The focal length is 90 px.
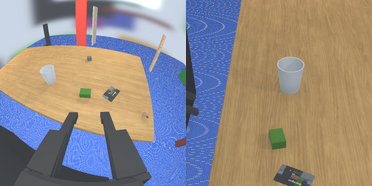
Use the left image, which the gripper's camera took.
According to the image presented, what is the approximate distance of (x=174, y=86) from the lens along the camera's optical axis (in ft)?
5.43

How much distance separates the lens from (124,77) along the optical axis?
19.65 inches

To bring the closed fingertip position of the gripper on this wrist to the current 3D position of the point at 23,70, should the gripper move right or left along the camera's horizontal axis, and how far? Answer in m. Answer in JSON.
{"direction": "left", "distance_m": 0.585}

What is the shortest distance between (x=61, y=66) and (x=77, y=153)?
3.159ft

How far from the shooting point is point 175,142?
0.80 metres

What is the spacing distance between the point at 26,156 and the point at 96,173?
0.76 m

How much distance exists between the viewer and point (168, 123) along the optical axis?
1061 millimetres

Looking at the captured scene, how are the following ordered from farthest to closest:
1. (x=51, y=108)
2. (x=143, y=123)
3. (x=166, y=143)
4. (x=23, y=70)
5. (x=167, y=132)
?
(x=167, y=132)
(x=166, y=143)
(x=23, y=70)
(x=51, y=108)
(x=143, y=123)

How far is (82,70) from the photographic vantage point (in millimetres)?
531

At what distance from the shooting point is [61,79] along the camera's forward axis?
48.0 cm

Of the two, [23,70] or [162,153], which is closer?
[23,70]

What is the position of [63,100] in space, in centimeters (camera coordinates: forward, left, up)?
(38.7, 13.4, -3.6)

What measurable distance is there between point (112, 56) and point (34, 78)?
0.60 meters

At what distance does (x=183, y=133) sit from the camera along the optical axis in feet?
2.87

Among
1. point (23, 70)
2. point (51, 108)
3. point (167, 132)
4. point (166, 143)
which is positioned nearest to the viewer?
point (51, 108)

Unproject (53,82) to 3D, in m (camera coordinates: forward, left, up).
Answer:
(0.455, 0.220, 0.055)

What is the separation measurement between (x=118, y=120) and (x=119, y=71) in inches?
13.06

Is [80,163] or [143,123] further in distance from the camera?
[80,163]

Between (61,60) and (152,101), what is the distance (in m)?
1.60

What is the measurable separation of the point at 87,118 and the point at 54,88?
0.24m

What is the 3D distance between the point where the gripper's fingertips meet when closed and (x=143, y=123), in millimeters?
293

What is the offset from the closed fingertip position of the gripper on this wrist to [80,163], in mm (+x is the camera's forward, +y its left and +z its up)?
(649, 151, -790)

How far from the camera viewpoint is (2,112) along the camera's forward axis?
111.2cm

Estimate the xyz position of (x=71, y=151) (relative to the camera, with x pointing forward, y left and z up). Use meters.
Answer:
(0.890, 0.272, -0.710)

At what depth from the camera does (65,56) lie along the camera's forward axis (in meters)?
0.66

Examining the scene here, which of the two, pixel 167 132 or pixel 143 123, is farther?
pixel 167 132
